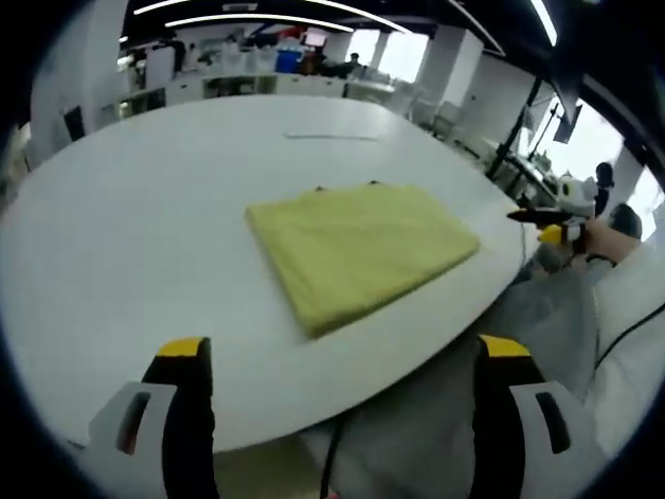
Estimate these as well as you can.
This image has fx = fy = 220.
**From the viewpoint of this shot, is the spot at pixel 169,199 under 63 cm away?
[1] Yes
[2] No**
1

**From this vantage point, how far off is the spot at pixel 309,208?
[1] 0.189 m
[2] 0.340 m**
2

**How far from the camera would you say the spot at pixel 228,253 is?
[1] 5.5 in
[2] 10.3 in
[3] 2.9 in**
2

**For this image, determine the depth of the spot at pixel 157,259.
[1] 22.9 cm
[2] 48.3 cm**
1

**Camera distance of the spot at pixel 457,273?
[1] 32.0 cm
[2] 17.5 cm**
1

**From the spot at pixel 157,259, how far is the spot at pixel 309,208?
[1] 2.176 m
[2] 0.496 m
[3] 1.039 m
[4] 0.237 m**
4

